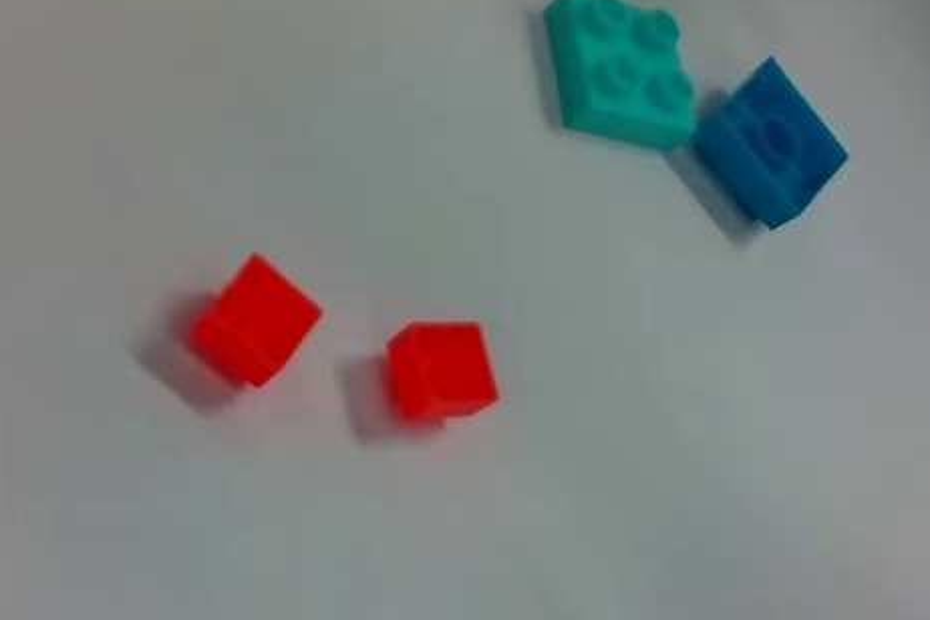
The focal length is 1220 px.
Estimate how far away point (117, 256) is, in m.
0.210
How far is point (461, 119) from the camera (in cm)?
26.1
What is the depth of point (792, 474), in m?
0.275
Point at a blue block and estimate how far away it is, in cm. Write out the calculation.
Pixel: (763, 141)
Edges: (730, 99), (811, 199)
Size in pixels = sqrt((811 - 730)^2 + (199 - 99)^2) = 129 px
Actual size ≈ 3.1 cm
Depth = focal length * actual size / size in pixels = 1220 * 3.1 / 129 = 29.3 cm
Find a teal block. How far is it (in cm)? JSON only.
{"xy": [625, 87], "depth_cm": 27.0}
